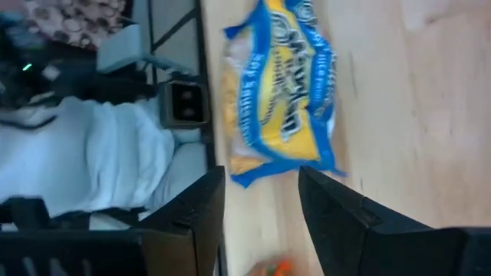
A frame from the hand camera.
pointing line of jaws within 0.02 m of the packet
Reply YES or NO.
Answer: NO.
how far ahead of the gripper tips is the packet along its axis
(Unit: m) Digits only.
Answer: 0.077
